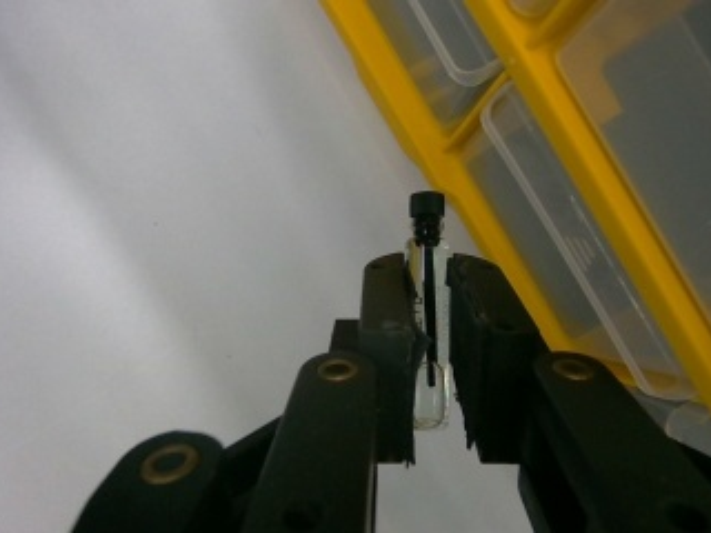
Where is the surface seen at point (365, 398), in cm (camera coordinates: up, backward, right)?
(-1.8, -6.5, 0.1)

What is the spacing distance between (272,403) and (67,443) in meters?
0.093

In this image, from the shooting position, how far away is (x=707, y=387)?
0.136m

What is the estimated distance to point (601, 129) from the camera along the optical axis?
0.127 metres

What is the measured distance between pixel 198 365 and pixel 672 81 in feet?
0.709

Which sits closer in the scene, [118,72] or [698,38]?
[698,38]

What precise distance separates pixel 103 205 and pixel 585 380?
23.5 cm

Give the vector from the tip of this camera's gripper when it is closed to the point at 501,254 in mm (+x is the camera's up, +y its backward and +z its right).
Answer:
(12, -114, 53)

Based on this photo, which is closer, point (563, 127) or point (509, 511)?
point (563, 127)

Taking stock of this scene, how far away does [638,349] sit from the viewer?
0.153 m

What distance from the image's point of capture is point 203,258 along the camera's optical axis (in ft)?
0.787

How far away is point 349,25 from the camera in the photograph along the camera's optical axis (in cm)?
22.9

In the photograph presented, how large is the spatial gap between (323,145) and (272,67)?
48 millimetres

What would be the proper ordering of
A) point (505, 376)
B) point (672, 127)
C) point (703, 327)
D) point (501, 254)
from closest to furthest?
point (505, 376) → point (672, 127) → point (703, 327) → point (501, 254)

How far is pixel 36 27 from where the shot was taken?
244 mm

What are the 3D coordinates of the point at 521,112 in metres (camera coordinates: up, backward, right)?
(0.048, -0.147, 0.051)

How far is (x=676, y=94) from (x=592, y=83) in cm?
2.3

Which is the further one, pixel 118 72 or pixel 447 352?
pixel 118 72

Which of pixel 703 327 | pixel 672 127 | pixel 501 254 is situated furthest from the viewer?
pixel 501 254

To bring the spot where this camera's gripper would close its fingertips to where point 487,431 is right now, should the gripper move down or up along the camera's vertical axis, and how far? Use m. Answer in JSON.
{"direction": "down", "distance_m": 0.021}

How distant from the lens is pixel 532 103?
140 mm

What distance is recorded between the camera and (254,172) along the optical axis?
245 millimetres

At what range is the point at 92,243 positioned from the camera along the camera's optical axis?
237 mm

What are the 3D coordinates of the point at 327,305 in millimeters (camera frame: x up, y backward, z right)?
(-19, -242, -13)

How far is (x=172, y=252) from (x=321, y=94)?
109mm

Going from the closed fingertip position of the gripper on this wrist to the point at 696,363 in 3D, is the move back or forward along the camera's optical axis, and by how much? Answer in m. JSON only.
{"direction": "forward", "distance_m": 0.024}

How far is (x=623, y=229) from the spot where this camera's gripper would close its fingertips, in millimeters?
67
